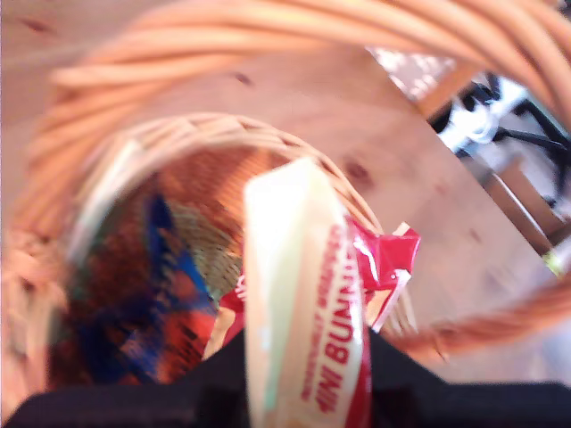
Prompt: In this image, is the spot at [414, 127] over 800 mm away from the camera?
Response: No

Prompt: In this image, is the spot at [446, 167] over 1000 mm away from the camera?
Response: No

Prompt: In this image, is the spot at [125, 391] over 100 mm away from the camera?
Response: No

Prompt: In this image, is the spot at [269, 96] over 640 mm away from the camera?
Response: No

Prompt: In this image, is the spot at [163, 188] over 100 mm away from the camera?
Response: Yes

Prompt: In this image, is the spot at [427, 379] over 110 mm away from the camera?
Response: No

Prompt: How far off is the spot at [377, 118] from whoever took this picture? I need it in mm.
Response: About 476 mm

